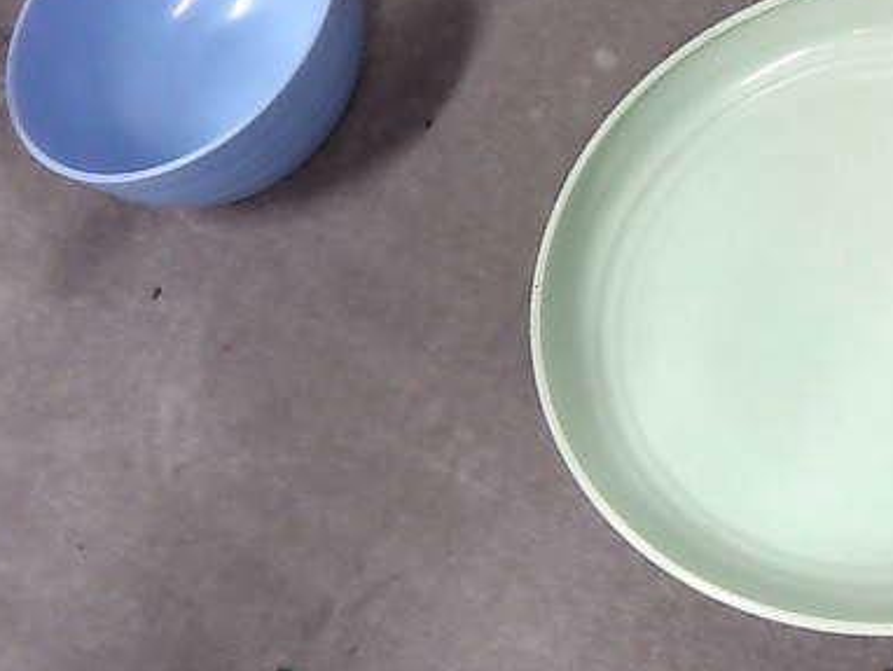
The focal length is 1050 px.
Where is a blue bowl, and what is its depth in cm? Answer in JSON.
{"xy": [185, 54], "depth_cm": 42.7}
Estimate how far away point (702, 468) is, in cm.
31.5
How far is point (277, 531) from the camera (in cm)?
35.6
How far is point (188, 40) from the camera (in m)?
0.427
